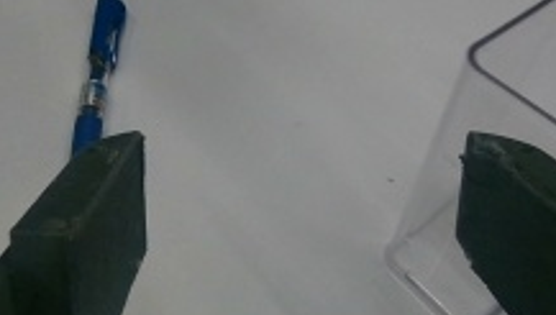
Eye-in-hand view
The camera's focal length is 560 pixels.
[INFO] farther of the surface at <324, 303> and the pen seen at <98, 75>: the pen seen at <98, 75>
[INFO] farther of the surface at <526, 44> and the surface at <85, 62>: the surface at <85, 62>
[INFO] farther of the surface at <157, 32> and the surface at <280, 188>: the surface at <157, 32>
